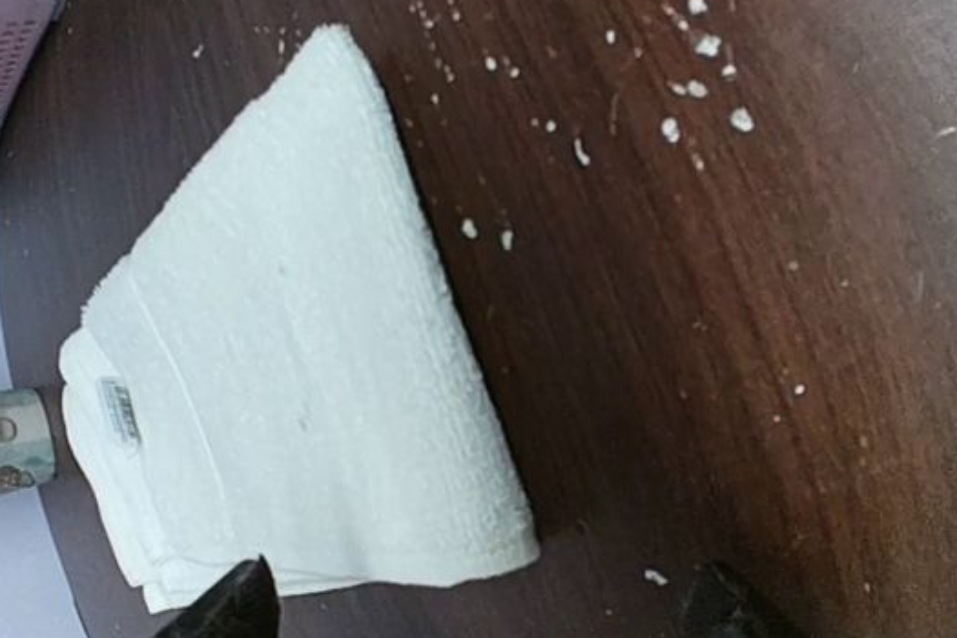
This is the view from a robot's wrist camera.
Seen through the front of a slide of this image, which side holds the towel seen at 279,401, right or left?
left
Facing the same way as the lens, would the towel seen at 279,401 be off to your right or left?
left
